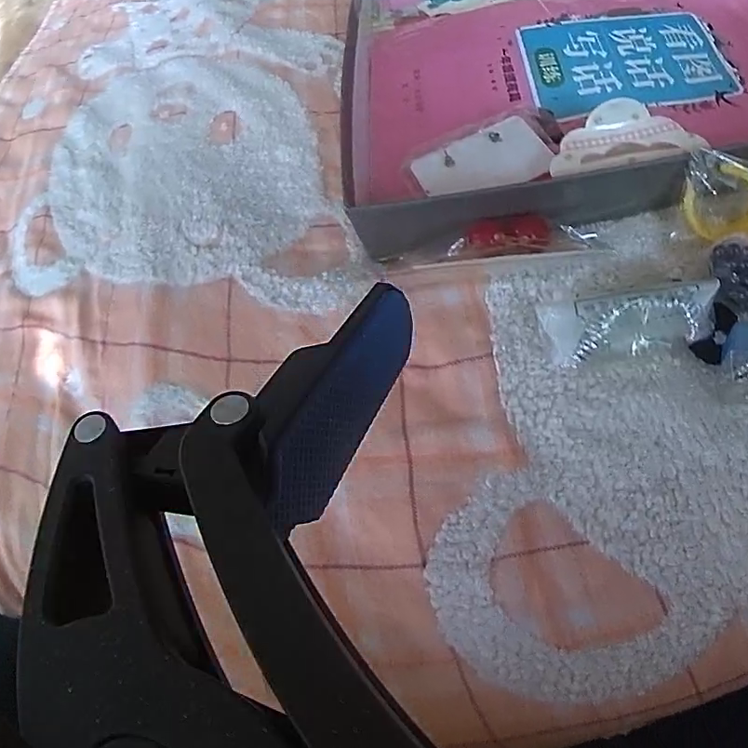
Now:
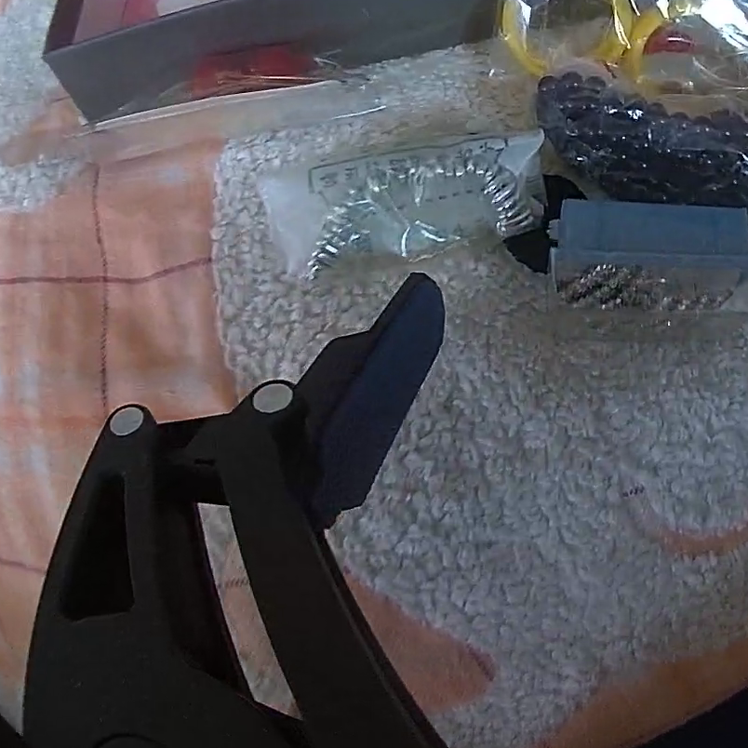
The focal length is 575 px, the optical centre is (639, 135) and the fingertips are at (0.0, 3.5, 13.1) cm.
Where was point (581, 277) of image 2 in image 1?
[739, 366]
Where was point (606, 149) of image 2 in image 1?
out of view
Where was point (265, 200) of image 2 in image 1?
[541, 320]
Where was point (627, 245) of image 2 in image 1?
out of view
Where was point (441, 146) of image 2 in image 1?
[657, 289]
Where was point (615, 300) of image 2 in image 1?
out of view
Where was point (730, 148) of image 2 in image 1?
out of view
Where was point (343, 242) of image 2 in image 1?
[596, 345]
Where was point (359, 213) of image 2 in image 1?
[606, 329]
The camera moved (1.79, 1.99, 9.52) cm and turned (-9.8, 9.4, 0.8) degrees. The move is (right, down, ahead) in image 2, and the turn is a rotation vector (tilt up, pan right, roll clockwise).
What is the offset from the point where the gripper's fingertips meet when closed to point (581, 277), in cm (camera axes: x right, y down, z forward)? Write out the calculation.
Same point in image 1: (739, 366)
Lens distortion: too large to triangulate
Depth ≈ 11.6 cm
Right of the camera = (x − centre x) × depth ÷ focal length = (581 − 639) × 11.6 ÷ 575 = -1.2 cm
Down from the camera = (y − centre y) × depth ÷ focal length = (277 − 135) × 11.6 ÷ 575 = 2.9 cm
Offset = (right, down, depth) − fingertips = (-1.2, 2.9, 11.6) − (0.0, 3.5, 13.1) = (-1.2, -0.6, -1.5) cm
Between the fingers? yes
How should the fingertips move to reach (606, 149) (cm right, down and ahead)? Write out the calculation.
Same point in image 1: out of view, so can't triangulate
Depth ≈ 13.7 cm
Right of the camera = (x − centre x) × depth ÷ focal length = (606 − 639) × 13.7 ÷ 575 = -0.8 cm
Down from the camera = (y − centre y) × depth ÷ focal length = (149 − 135) × 13.7 ÷ 575 = 0.3 cm
Offset = (right, down, depth) − fingertips = (-0.8, 0.3, 13.7) − (0.0, 3.5, 13.1) = (-0.8, -3.2, 0.6) cm
Between the fingers? no
